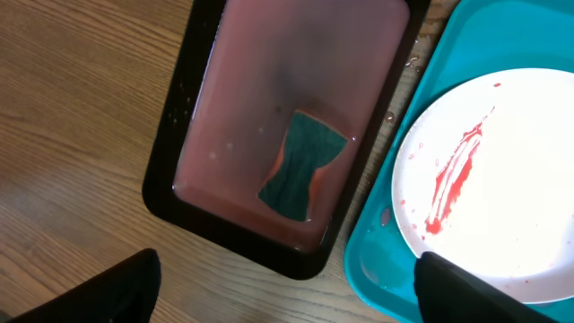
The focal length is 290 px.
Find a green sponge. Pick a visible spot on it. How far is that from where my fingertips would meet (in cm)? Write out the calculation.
Where the fingertips would meet: at (285, 265), depth ≈ 9.5 cm
Green sponge: at (314, 144), depth ≈ 25.3 cm
Ahead = object depth − fingertip depth = 25.3 − 9.5 = 15.8 cm
Right of the fingertips ≈ 2.3 cm
Down from the fingertips ≈ -5.0 cm
Total distance = √(ahead² + right² + down²) = √(15.8² + 2.3² + (-5.0)²) = 16.7 cm
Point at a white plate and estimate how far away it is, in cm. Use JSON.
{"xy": [499, 121], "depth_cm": 24.1}
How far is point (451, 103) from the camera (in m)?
0.243
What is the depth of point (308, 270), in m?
0.270
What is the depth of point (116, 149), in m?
0.325
